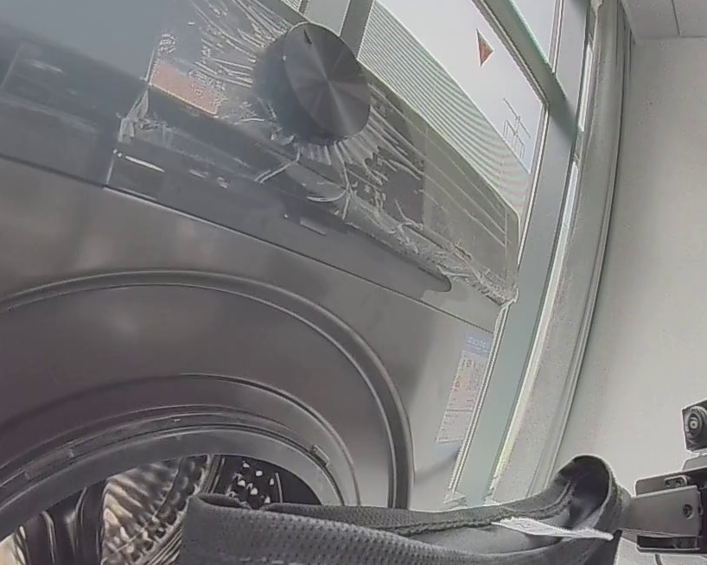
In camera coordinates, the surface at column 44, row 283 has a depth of 140mm.
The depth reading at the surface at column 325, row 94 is 207mm.
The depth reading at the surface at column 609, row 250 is 2257mm.
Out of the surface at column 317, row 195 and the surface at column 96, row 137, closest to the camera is the surface at column 96, row 137.
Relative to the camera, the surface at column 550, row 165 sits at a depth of 2146mm.
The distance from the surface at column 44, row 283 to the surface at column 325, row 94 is 146mm.
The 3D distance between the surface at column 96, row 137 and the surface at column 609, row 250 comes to 2563mm.
